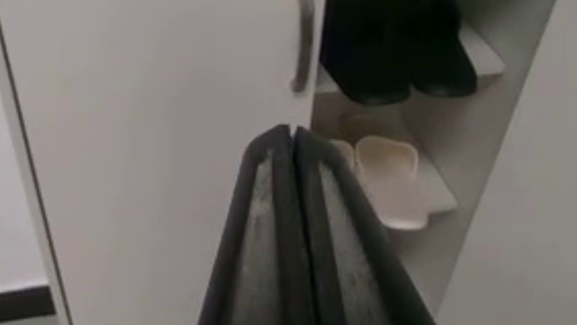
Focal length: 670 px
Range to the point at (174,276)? approx. 63.9cm
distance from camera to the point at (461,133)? approx. 78.5cm
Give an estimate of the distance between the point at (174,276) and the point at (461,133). approx. 36.5cm
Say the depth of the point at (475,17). approx. 73.1cm
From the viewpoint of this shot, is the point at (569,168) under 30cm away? no
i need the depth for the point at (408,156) approx. 83.1cm
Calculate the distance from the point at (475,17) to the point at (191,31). approx. 37.7cm
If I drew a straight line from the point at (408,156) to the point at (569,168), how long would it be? approx. 21.5cm
